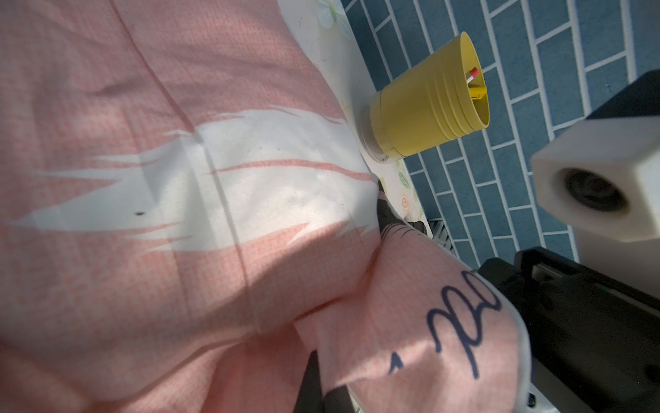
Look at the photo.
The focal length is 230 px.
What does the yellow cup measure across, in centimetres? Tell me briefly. About 11.1cm, judging by the image.
